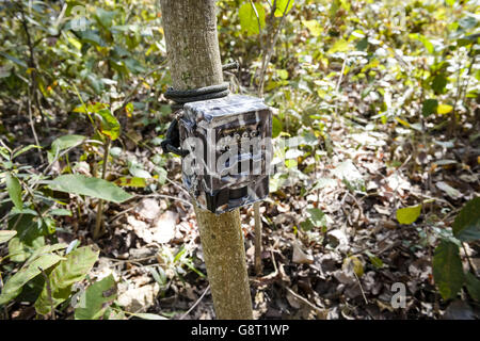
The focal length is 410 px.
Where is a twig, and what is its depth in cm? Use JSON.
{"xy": [100, 204], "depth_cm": 81.2}
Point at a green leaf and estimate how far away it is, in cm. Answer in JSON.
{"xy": [90, 188], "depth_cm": 61.1}
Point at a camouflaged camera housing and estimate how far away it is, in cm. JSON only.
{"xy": [226, 151], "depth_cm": 44.7}
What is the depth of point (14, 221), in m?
0.688
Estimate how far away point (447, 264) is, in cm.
67.5
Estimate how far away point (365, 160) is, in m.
1.091
